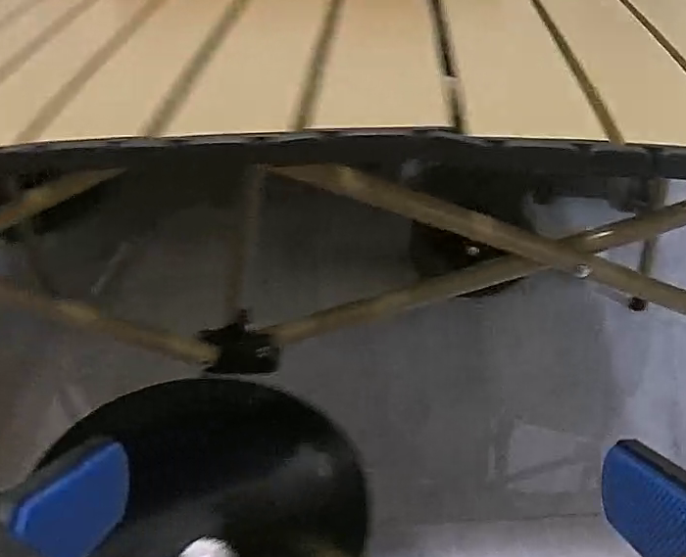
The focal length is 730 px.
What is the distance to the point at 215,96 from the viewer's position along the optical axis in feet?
0.988

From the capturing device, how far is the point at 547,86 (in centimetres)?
29.5

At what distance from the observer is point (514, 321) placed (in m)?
0.908

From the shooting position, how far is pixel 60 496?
0.333 ft

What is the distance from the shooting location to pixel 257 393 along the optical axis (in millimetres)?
468

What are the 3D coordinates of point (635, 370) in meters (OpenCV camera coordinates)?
(0.351, 0.112, 0.824)

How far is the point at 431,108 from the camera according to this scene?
275 mm

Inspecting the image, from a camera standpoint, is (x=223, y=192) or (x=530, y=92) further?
(x=223, y=192)

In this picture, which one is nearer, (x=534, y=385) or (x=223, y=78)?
(x=223, y=78)

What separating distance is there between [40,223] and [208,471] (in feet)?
2.552

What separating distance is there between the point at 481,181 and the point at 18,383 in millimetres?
633

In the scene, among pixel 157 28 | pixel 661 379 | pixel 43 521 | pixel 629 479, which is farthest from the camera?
pixel 661 379

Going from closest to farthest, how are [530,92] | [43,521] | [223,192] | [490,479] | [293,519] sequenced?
[43,521] < [530,92] < [293,519] < [490,479] < [223,192]

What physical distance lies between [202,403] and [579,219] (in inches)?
30.29

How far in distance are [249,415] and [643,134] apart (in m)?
0.324

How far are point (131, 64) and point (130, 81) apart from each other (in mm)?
25

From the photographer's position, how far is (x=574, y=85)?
0.962 ft

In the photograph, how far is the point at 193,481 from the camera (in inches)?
20.84

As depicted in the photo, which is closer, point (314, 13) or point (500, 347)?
point (314, 13)

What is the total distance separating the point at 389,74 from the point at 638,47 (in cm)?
13.5

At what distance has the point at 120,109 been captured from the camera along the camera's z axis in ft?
0.980

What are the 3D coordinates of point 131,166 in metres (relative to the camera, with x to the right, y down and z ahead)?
(-0.083, -0.043, 0.274)

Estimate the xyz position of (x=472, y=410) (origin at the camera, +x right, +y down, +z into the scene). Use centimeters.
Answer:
(14.4, 14.8, 79.7)
